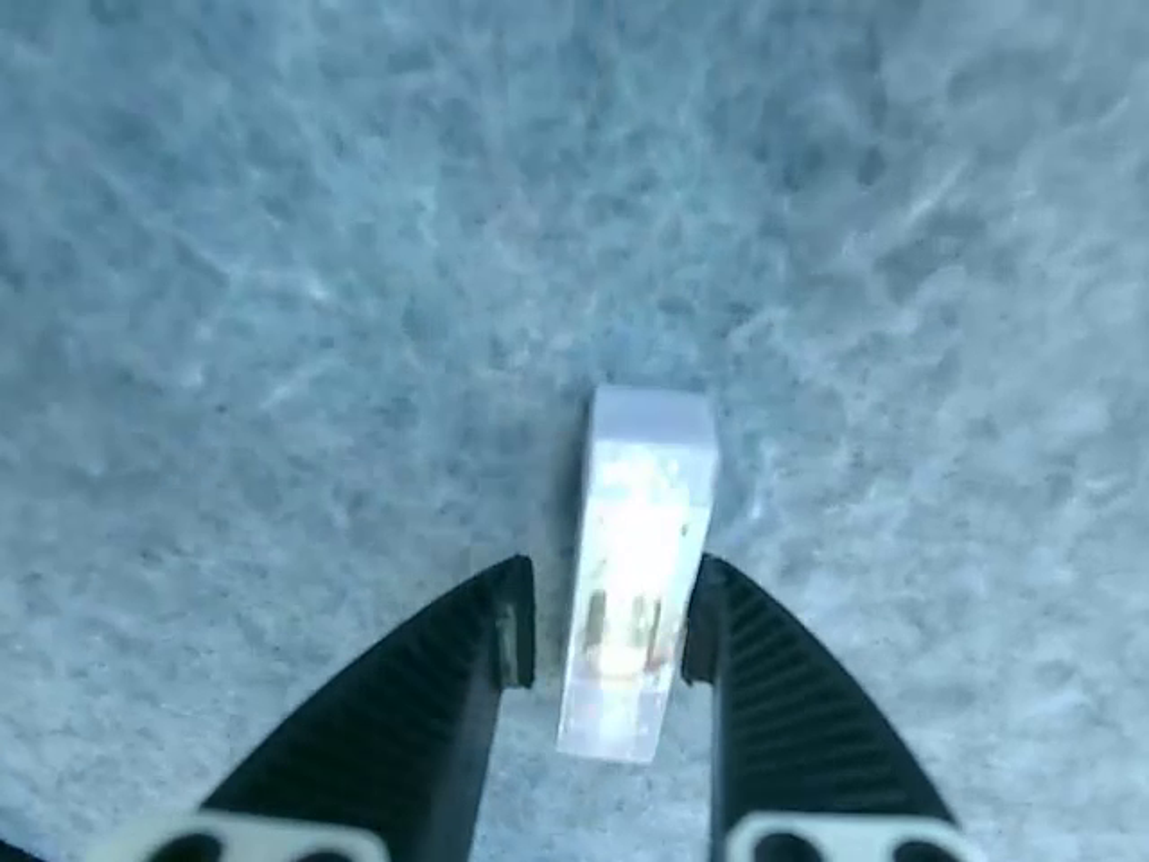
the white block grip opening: 16 mm
